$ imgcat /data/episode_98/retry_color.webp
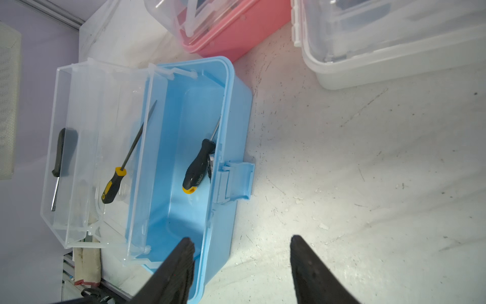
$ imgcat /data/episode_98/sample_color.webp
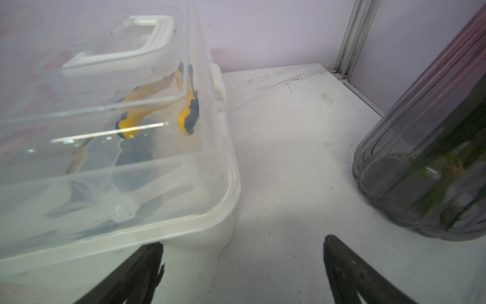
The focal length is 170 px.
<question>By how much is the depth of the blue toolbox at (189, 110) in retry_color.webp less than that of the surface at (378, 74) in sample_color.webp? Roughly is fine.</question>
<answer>59 millimetres</answer>
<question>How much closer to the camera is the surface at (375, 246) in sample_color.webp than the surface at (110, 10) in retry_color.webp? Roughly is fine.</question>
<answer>340 millimetres</answer>
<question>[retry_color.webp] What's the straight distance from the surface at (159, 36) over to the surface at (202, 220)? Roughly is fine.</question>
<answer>Roughly 363 millimetres</answer>
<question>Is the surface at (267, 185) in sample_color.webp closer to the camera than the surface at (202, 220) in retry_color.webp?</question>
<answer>Yes</answer>
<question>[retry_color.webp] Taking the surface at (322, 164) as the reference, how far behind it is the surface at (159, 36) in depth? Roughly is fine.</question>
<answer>Roughly 162 millimetres</answer>
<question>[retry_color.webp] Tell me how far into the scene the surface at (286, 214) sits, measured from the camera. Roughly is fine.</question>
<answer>Roughly 220 millimetres</answer>
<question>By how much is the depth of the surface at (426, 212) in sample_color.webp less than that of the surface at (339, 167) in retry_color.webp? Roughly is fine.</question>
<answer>58 millimetres</answer>
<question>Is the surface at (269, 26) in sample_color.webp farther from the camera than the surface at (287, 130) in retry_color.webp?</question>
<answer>Yes</answer>
